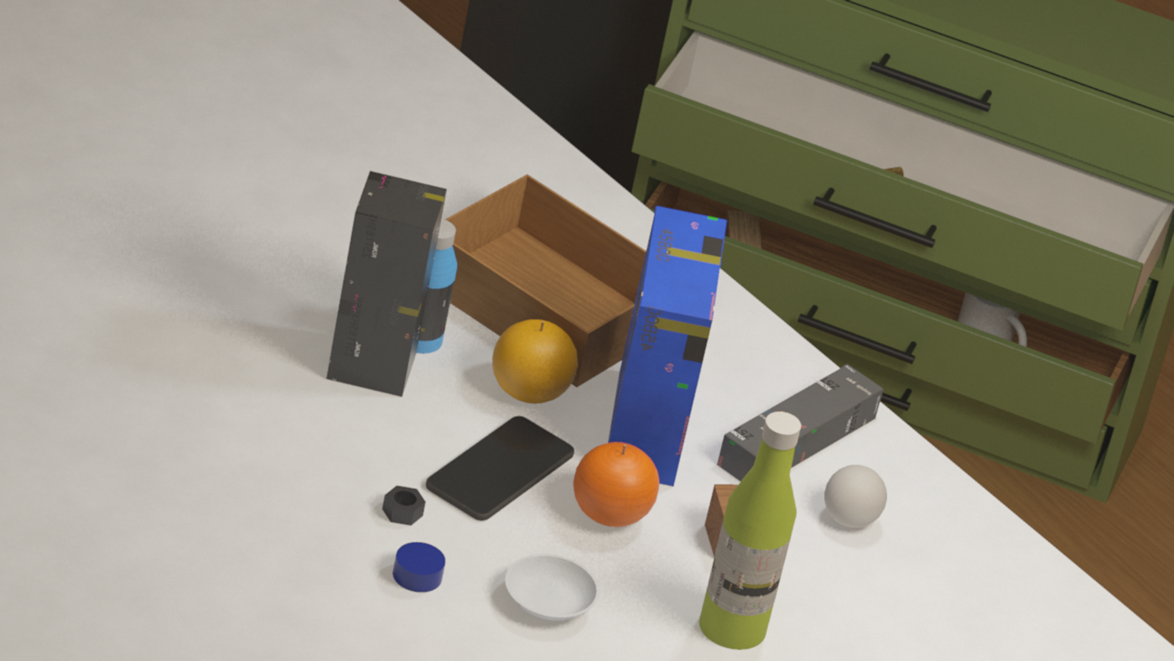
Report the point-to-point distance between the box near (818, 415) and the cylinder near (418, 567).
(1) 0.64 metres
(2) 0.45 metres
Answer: (2) 0.45 metres
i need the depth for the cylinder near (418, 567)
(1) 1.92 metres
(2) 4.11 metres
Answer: (2) 4.11 metres
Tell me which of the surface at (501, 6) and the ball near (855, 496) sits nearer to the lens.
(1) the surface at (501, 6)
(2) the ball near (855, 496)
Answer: (2) the ball near (855, 496)
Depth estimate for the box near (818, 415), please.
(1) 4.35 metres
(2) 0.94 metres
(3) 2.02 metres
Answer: (1) 4.35 metres
